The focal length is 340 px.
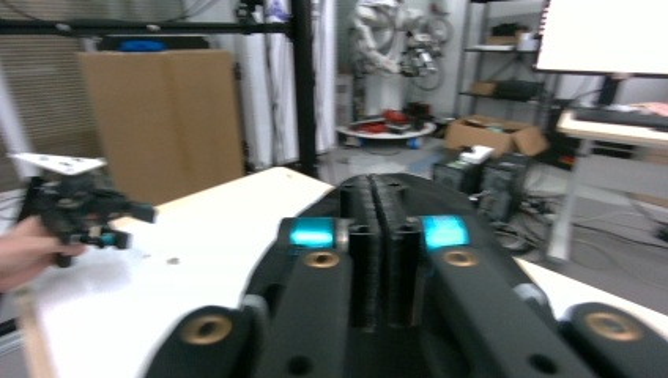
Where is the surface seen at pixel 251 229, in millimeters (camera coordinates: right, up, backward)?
(-153, -75, -637)

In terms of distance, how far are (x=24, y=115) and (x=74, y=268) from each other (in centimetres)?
229.9

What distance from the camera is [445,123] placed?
325.5 cm

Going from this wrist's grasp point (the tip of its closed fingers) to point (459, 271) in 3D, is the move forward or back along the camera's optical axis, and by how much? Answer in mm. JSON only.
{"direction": "back", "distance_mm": 47}

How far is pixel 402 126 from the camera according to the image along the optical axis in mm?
3264

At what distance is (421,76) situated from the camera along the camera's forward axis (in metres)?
3.437

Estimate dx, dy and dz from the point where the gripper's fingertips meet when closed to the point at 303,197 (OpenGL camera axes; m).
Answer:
(-0.075, -0.013, -0.645)

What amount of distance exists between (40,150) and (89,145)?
267mm

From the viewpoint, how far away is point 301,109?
1.612 m

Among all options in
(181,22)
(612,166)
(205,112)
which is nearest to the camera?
(181,22)

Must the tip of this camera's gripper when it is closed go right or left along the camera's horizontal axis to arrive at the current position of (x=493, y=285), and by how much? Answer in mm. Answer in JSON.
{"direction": "right", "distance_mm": 20}

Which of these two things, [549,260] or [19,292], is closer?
[19,292]

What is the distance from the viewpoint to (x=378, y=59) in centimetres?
303.7

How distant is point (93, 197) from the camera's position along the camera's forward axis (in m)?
0.489

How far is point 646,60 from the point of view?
1.229 metres

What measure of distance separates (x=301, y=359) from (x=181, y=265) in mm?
551

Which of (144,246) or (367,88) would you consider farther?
(367,88)

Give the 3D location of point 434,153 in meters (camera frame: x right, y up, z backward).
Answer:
(0.889, 0.310, -3.027)

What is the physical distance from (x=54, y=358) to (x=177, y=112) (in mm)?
1828

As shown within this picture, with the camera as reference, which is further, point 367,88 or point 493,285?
point 367,88

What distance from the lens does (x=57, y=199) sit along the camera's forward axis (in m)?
0.444

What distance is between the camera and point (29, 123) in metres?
2.164

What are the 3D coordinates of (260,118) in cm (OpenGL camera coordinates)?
(-46.5, 44.6, -219.2)

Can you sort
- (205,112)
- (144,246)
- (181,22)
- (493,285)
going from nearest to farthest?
(493,285), (144,246), (181,22), (205,112)

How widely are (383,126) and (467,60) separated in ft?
3.435

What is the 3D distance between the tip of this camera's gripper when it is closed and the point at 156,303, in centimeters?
45.1

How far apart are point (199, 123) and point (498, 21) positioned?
8.853ft
